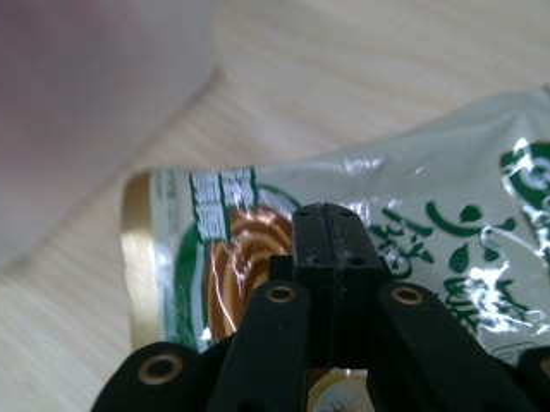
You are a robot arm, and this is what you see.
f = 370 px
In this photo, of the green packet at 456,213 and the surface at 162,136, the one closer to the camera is the green packet at 456,213.
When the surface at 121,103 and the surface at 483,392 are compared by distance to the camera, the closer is the surface at 483,392.
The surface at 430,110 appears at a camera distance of 15.3 centimeters.
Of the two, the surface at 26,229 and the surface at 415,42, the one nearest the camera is the surface at 26,229.
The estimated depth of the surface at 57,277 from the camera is 13.7 centimeters.
